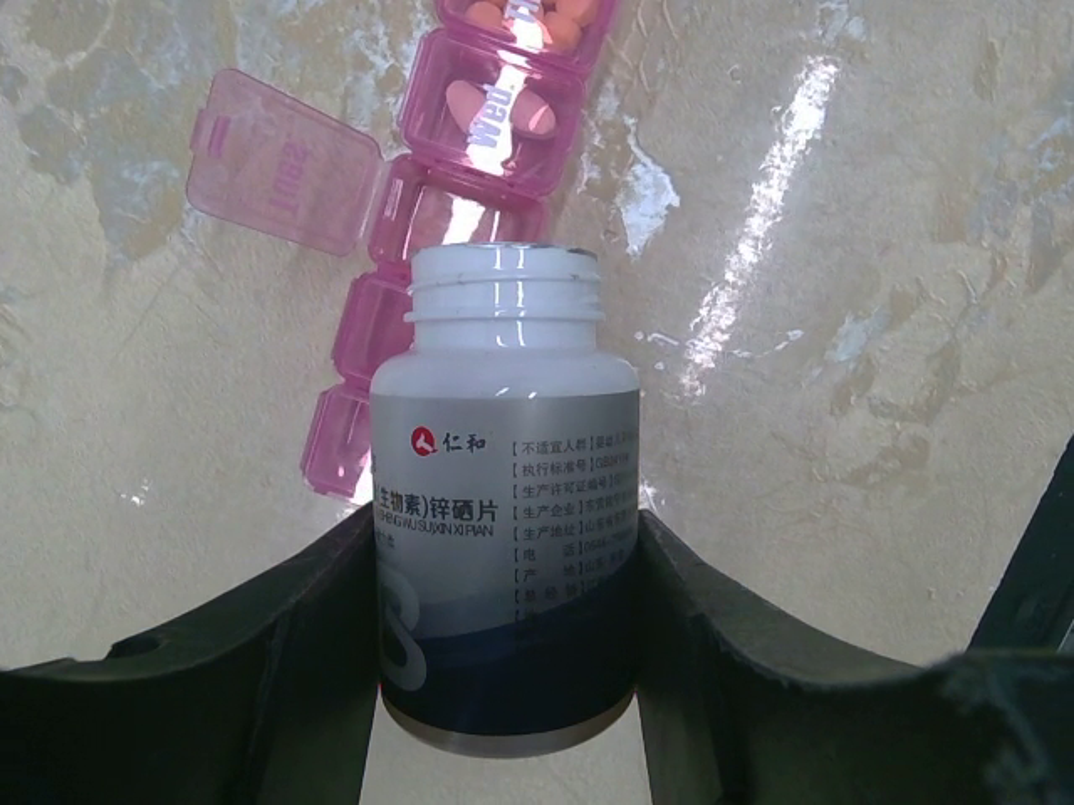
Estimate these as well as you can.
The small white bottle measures 4.7 cm across.
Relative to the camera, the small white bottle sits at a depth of 10.3 cm.
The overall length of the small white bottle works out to 8.6 cm.
